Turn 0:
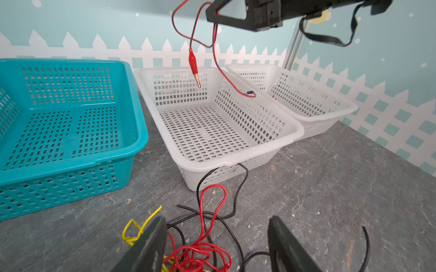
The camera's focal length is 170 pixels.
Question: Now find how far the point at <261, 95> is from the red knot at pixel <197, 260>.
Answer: 34.2 cm

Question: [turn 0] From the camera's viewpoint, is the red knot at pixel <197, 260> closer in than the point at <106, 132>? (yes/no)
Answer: yes

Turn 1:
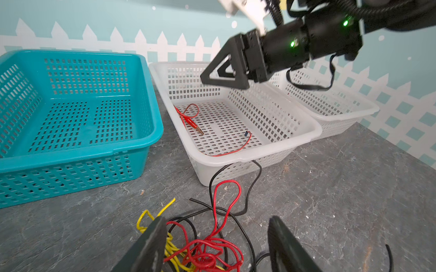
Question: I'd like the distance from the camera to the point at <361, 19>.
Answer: 17.6 cm

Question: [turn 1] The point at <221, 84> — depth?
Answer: 26.2 cm

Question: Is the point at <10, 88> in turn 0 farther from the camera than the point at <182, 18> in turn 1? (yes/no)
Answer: no

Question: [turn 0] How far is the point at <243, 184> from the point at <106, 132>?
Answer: 32.0 cm

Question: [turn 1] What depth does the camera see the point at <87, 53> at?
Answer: 40.9 cm

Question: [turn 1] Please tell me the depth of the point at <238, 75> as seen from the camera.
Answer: 23.9 cm

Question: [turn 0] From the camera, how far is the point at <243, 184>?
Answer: 34.7 cm

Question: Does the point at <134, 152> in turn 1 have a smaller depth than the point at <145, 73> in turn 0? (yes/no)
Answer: yes

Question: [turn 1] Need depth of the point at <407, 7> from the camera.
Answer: 15.5 cm

